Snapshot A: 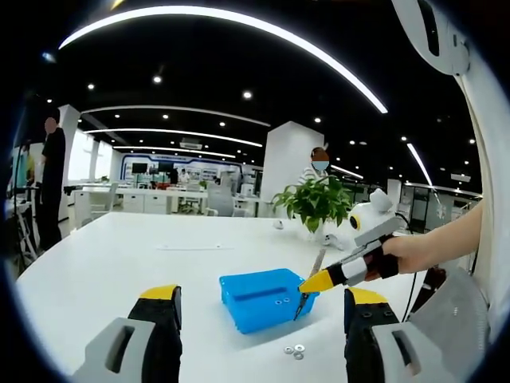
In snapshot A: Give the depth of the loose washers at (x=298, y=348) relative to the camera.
0.19 m

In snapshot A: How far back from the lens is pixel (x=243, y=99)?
2.75 m

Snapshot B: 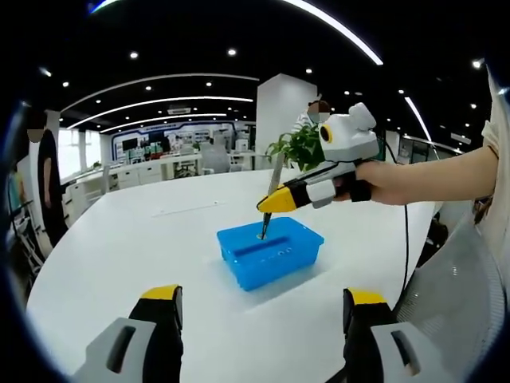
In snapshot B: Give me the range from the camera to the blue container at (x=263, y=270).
0.24 m

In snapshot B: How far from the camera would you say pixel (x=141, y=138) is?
3.82 m

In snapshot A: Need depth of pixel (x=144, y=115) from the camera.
2.97 m

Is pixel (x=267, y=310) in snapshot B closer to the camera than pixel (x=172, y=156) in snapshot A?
yes

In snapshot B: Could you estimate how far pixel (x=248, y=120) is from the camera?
4.72 m

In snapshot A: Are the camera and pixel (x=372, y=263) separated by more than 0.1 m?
yes

